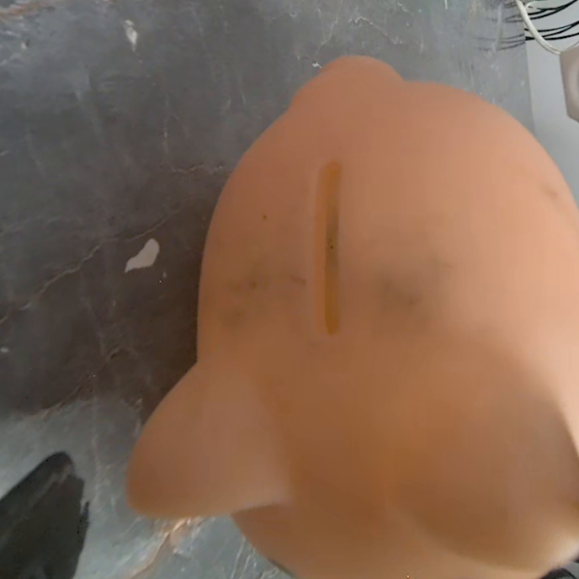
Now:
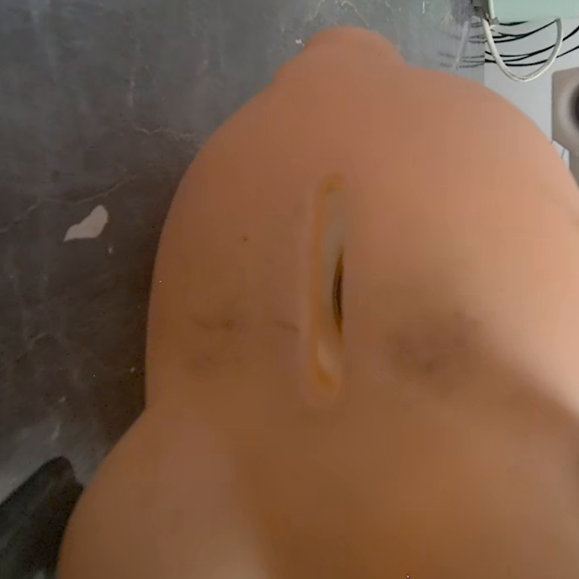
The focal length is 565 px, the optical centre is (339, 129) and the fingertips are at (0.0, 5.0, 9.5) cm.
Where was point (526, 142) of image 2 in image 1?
[499, 130]
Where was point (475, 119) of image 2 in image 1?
[453, 117]
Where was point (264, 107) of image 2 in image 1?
[280, 128]
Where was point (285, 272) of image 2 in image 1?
[295, 237]
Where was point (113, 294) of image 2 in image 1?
[171, 312]
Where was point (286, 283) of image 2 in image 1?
[296, 245]
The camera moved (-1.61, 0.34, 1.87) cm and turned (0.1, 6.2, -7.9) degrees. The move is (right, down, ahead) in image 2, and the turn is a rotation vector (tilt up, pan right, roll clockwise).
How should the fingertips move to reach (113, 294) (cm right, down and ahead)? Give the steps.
Same point in image 1: (171, 312)
Lens distortion: small
Without the rotation = (171, 312) rotated by (-0.1, -6.2, 7.9) degrees = (77, 291)
Disparity in x = 77 - 113 = -36 px
Pixels from centre = 77 - 339 = -262 px
Depth = (focal length * move right - pixels from centre * move ahead) / disparity = (565 * (-1.61) - (-262) * 1.87) / (-36) = (-909.65 - (-489.94)) / (-36) = -419.71 / (-36) = 11.7 cm
Right of the camera ≈ -4.7 cm
Down from the camera ≈ 3.2 cm
Offset = (right, down, depth) - fingertips = (-4.7, 3.2, 11.7) - (0.0, 5.0, 9.5) = (-4.7, -1.8, 2.2) cm
Between the fingers? no
